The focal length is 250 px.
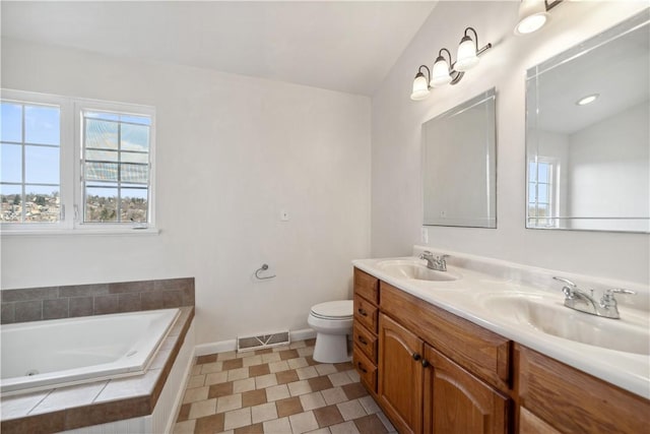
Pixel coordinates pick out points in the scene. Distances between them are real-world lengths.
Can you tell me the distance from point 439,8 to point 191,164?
7.15 feet

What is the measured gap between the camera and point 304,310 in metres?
2.44

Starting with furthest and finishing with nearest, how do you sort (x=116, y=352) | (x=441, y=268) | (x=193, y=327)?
1. (x=193, y=327)
2. (x=116, y=352)
3. (x=441, y=268)

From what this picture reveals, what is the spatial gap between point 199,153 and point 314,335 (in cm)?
197

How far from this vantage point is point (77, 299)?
1.86m

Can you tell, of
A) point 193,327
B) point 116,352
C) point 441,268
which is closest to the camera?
point 441,268

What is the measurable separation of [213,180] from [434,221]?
1.80 m

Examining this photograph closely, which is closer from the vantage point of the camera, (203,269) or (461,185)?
(461,185)

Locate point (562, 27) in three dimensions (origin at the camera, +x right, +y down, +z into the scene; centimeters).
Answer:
(100, -79, 106)

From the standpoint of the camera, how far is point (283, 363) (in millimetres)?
2033

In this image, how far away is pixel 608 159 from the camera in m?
0.92

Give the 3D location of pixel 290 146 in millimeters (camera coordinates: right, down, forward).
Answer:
(-322, -663, 2383)

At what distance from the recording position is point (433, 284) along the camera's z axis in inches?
45.8

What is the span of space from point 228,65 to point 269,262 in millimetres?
1738

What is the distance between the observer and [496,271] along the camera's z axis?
1.32m

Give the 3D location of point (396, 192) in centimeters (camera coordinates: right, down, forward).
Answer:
(62, -21, 220)

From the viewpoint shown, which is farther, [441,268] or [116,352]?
[116,352]

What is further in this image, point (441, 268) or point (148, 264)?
point (148, 264)

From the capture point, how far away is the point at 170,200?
2057mm

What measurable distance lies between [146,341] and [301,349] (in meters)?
1.23

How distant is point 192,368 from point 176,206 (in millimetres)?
1278

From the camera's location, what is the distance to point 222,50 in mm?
1990

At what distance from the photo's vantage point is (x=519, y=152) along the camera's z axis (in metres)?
1.23
